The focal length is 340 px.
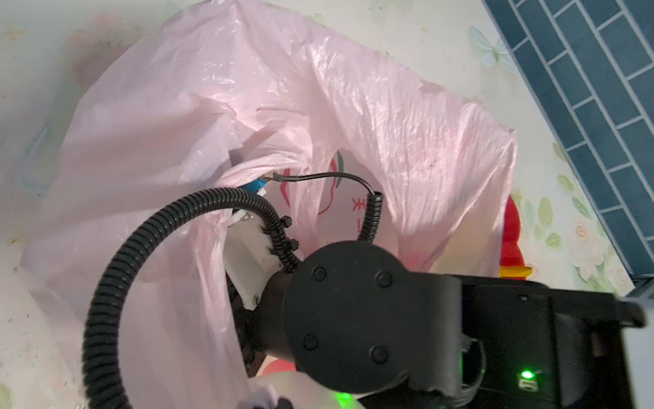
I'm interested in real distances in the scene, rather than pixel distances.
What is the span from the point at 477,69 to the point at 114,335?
0.716 m

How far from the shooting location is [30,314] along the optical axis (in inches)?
10.49

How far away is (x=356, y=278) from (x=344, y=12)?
0.521 meters

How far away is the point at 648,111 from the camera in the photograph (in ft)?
2.215

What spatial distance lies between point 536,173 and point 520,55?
0.932 ft

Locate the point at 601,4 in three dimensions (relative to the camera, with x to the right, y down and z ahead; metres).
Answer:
(0.457, -0.318, 0.686)

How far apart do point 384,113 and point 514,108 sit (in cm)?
54.7

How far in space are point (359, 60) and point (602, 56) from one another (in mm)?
673

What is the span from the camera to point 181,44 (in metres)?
0.200

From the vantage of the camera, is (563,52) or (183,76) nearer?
(183,76)

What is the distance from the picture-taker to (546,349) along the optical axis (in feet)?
0.533

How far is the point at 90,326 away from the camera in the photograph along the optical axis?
0.279 ft

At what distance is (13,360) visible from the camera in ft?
0.823

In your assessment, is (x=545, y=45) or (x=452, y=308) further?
(x=545, y=45)

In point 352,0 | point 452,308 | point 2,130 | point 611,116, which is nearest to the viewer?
point 452,308

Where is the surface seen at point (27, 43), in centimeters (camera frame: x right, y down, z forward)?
(-33.6, -16.9, 33.4)

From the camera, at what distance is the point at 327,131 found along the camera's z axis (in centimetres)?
23.3

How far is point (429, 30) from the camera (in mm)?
647

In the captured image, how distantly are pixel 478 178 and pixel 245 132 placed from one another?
15.5cm

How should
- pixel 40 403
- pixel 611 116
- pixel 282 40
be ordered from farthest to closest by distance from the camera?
pixel 611 116 > pixel 40 403 > pixel 282 40

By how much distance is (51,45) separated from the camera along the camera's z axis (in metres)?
0.345

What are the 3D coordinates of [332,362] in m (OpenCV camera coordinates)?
(0.001, 0.063, 0.143)

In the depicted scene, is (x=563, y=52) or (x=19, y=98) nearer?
(x=19, y=98)
